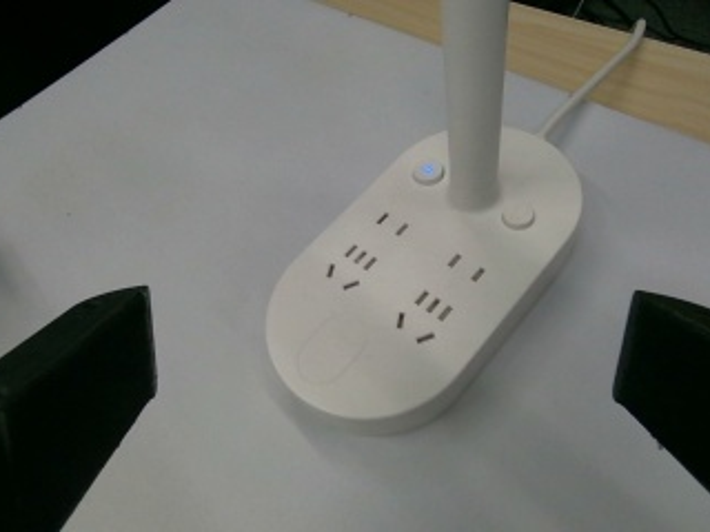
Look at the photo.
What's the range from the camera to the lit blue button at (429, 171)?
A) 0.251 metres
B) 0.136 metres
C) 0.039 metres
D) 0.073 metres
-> A
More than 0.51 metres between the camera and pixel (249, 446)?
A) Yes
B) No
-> B
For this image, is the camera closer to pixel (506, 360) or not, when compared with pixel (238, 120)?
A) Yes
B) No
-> A
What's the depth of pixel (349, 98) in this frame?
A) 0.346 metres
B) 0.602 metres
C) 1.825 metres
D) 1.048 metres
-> A
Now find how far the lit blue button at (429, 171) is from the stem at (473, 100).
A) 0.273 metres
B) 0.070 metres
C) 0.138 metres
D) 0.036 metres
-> B
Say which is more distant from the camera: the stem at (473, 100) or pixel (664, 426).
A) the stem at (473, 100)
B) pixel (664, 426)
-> A
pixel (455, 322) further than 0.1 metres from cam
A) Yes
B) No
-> A
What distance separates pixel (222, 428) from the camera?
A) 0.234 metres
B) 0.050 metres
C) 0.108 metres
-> A
